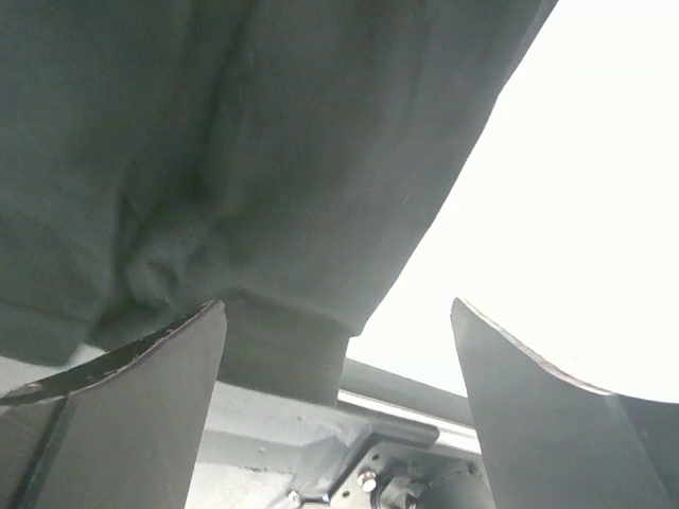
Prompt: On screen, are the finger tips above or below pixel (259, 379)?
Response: above

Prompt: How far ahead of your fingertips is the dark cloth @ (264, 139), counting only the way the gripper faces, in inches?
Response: 2.6 inches

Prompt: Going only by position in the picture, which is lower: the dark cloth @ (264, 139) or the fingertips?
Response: the fingertips

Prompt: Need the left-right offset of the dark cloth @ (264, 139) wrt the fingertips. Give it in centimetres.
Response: left 3.0 centimetres

